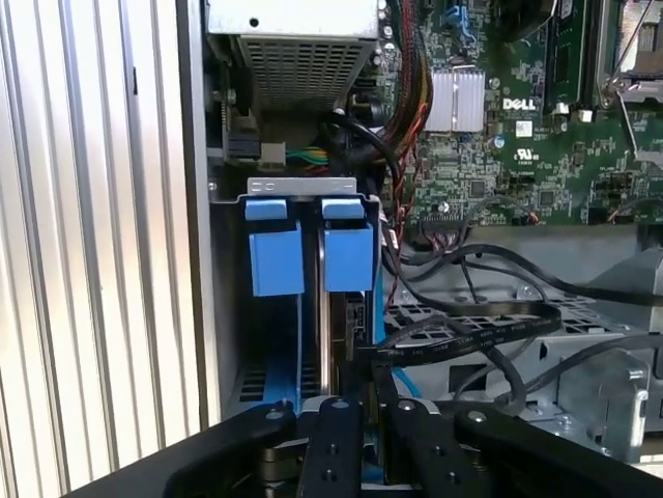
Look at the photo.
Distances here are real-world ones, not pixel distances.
| Distance (pixel (x=261, y=444), pixel (x=62, y=90)) | 30 cm |
| camera range to pixel (x=171, y=291) | 31 cm |
| viewer distance to pixel (x=174, y=83) | 30 cm |
| 3D dist pixel (x=574, y=446) to pixel (x=22, y=461) | 39 cm |
| Distance (pixel (x=316, y=389), pixel (x=171, y=291)) | 16 cm |
| camera-to-pixel (x=316, y=389) distance | 21 cm |
| pixel (x=574, y=446) depth estimate | 8 cm |
| camera range to pixel (x=62, y=90) | 29 cm |
